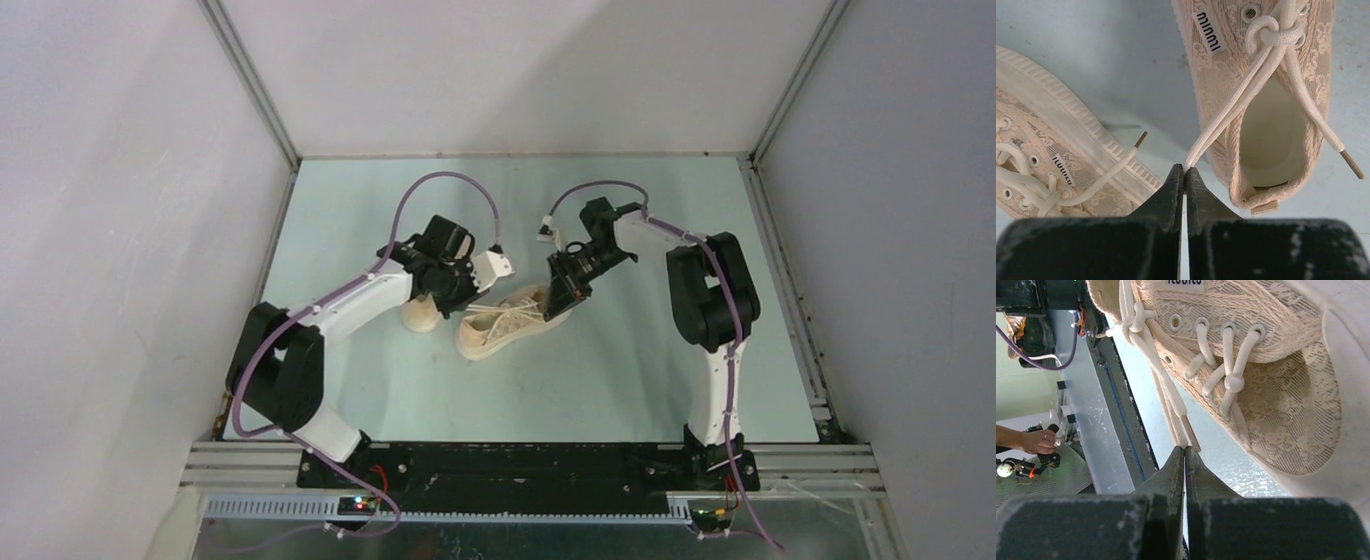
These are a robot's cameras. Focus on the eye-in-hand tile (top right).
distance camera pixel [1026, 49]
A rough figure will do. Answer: roughly 0.20 metres
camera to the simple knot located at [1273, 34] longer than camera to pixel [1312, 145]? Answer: no
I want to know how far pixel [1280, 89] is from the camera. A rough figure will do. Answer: roughly 0.12 metres
